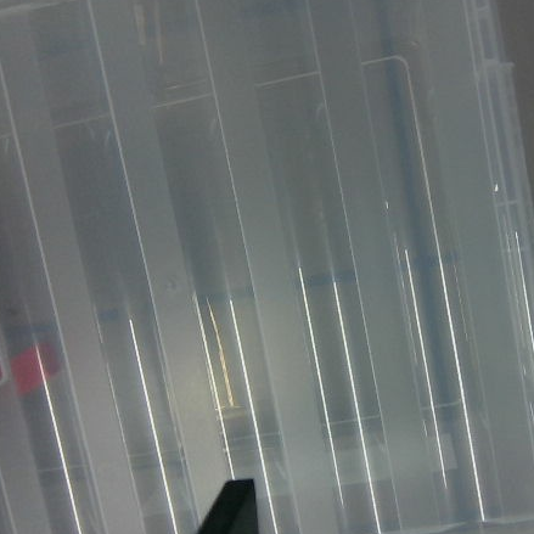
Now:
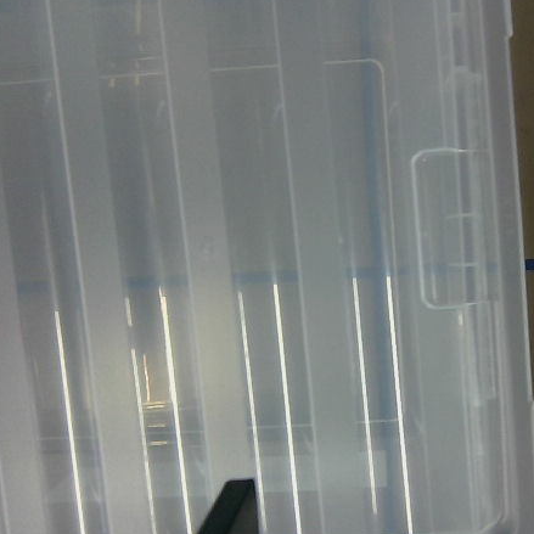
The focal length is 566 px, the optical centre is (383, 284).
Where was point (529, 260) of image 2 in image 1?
out of view
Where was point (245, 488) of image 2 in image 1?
on the gripper
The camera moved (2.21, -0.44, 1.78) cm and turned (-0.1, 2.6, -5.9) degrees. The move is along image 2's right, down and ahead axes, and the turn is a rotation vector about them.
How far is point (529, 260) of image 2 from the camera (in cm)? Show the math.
In image 1: out of view, so can't triangulate
Depth by eye ≈ 48.4 cm
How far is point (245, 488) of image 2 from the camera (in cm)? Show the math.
In image 1: it moves with the camera, so can't triangulate
Depth by eye ≈ 14.2 cm
